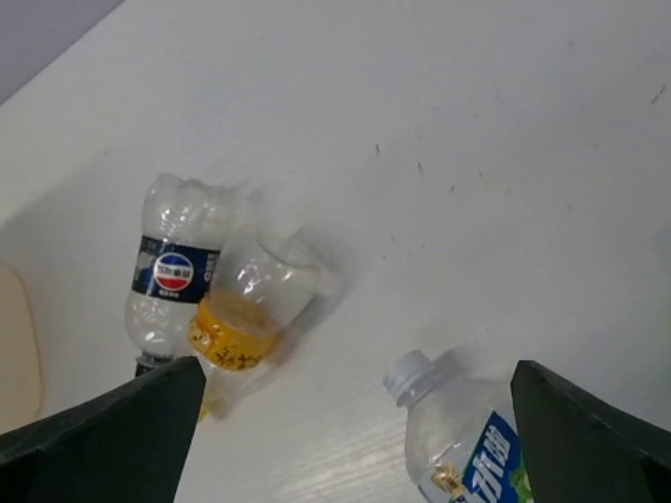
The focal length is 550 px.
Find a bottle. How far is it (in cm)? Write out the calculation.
Pixel: (186, 214)
Endpoints: (134, 271), (208, 284)
Apparent span = sqrt((208 - 134)^2 + (284 - 271)^2) = 75 px
Physical span: about 5.1 cm
Distance = focal length * physical span / apparent span = 550 * 5.1 / 75 = 37.4 cm
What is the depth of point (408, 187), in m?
0.373
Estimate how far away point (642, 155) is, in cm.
31.7
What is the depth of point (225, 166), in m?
0.441
